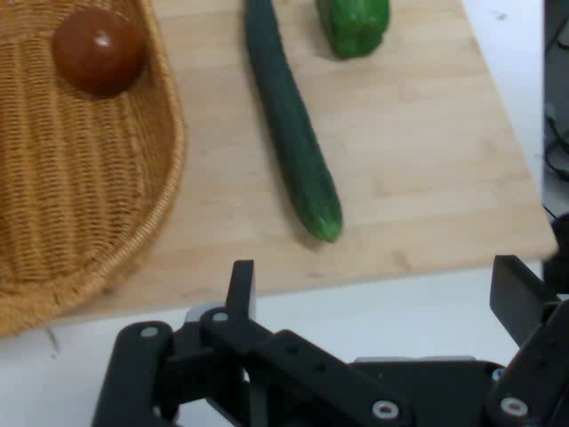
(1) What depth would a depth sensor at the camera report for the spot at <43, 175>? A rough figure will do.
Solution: 19 inches
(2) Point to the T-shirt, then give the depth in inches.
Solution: T-shirt not found
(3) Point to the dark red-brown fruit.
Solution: <98, 51>
